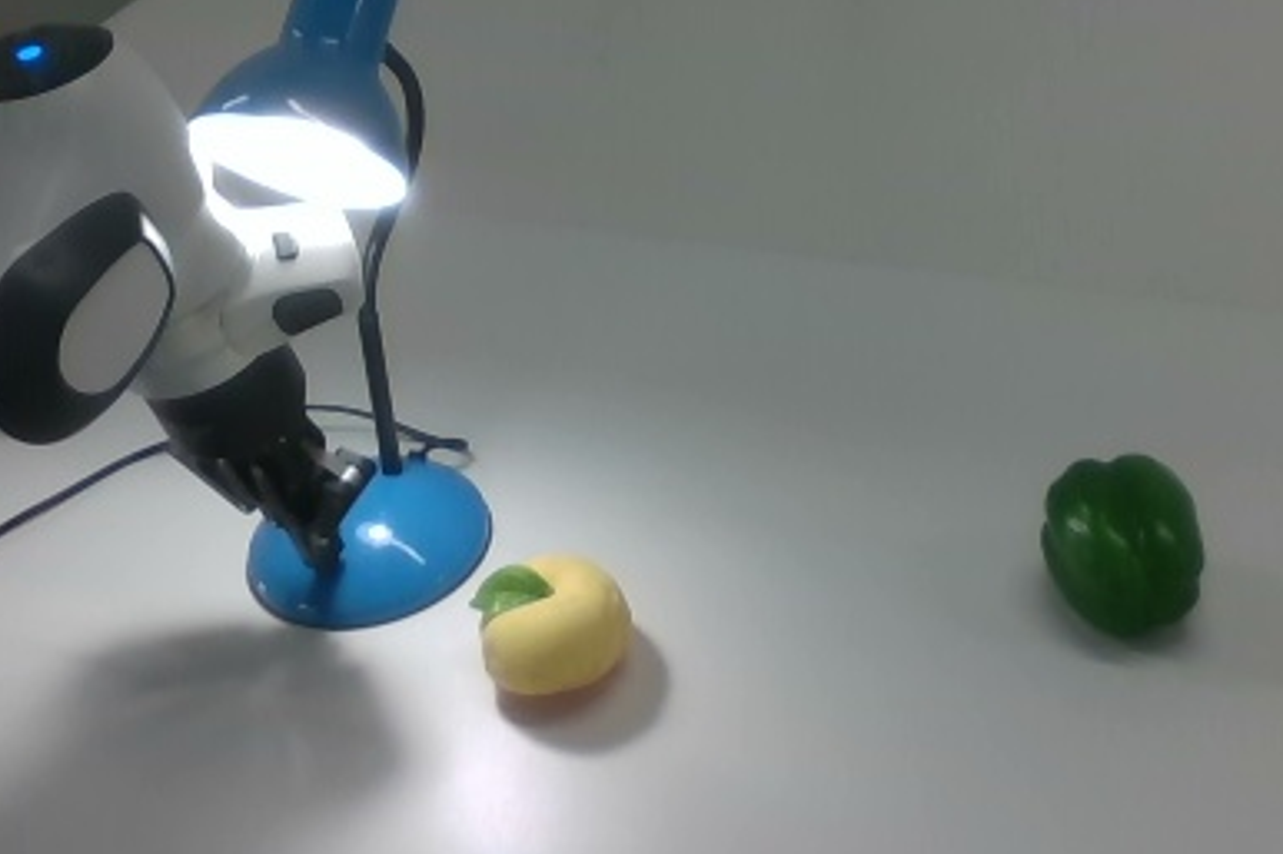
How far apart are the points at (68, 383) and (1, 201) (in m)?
0.079
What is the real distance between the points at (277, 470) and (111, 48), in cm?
25.7
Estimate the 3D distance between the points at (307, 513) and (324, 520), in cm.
2.5
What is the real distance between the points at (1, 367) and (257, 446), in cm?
19.8
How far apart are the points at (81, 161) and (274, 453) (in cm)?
22.2
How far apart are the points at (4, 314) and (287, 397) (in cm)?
20.5
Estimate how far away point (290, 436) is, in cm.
99.8
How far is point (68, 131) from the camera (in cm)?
83.5
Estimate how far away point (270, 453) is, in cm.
101.3
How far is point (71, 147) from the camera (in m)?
0.837
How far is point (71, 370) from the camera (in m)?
0.825
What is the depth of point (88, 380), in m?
0.834
